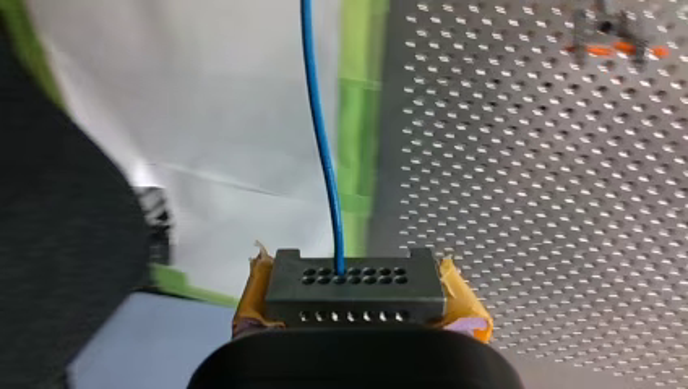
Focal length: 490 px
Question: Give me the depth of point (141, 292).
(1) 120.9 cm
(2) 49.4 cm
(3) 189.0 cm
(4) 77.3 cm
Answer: (4)

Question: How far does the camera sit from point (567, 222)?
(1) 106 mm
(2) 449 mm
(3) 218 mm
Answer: (2)

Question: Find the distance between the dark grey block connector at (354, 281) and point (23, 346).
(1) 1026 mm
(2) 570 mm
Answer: (2)

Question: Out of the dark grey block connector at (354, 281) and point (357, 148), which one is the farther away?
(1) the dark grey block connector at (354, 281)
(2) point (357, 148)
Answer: (2)

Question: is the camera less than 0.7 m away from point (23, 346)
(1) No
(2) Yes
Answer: (2)

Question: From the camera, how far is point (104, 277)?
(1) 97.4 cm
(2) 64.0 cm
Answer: (2)

